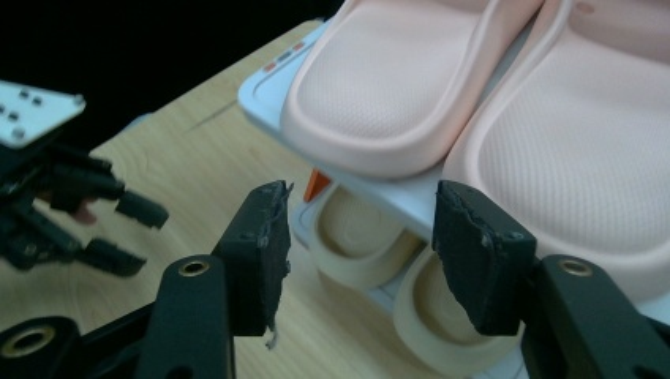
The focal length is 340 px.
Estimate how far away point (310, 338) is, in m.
0.288
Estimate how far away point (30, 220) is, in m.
0.223
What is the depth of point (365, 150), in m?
0.167
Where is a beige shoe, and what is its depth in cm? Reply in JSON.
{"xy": [364, 247], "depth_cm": 28.1}
